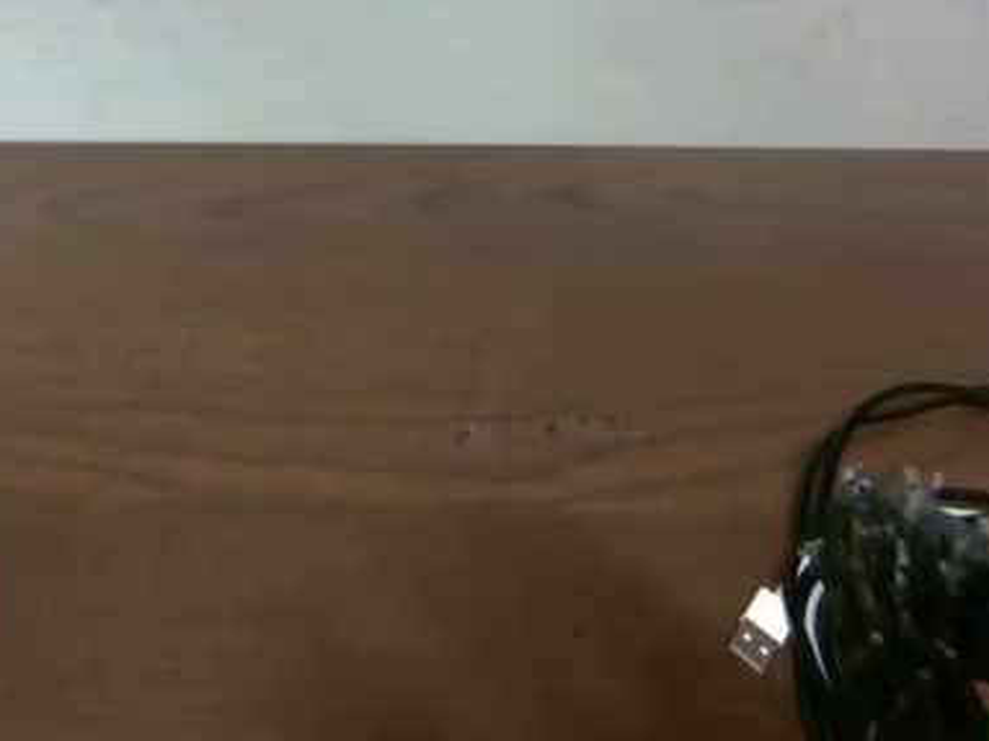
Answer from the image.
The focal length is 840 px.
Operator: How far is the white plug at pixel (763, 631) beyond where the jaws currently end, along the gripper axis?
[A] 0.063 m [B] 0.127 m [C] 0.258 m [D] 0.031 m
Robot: [B] 0.127 m
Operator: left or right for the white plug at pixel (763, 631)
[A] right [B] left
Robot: [A] right
